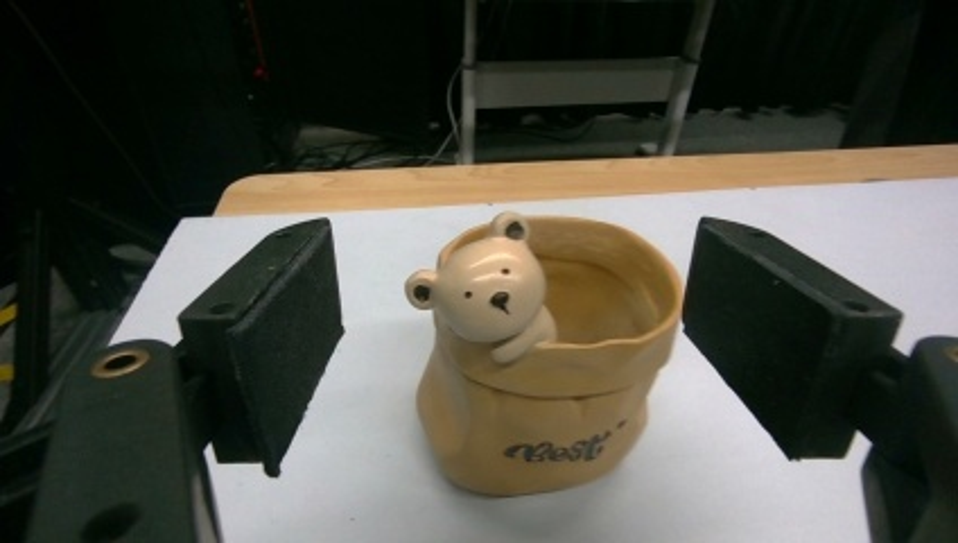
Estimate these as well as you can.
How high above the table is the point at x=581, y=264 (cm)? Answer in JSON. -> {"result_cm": 6.2}
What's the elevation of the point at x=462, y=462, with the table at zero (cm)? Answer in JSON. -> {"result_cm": 1.9}
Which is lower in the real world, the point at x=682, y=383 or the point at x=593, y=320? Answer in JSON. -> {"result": "point at x=682, y=383"}
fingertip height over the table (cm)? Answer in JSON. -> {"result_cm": 10.6}
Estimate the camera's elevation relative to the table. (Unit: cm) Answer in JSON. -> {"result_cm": 17.6}
